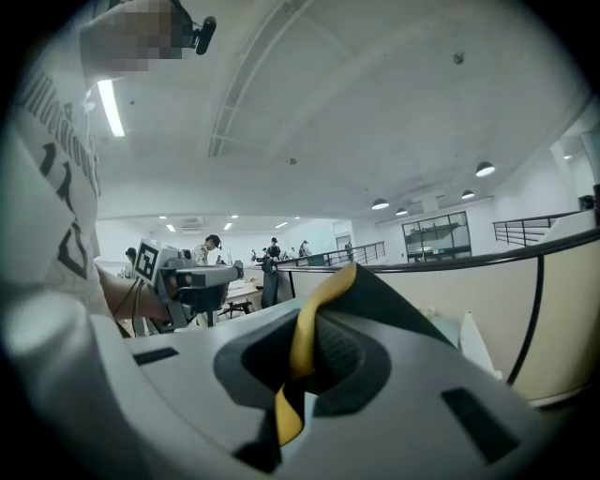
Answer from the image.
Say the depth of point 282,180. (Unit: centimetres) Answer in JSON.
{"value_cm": 352}

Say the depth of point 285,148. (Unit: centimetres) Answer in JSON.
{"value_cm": 295}

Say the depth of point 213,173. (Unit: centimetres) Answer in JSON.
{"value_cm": 249}

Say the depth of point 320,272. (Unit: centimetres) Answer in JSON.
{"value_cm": 117}

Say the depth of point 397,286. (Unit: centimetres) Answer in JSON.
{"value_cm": 71}

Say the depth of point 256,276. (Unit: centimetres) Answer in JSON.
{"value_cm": 211}

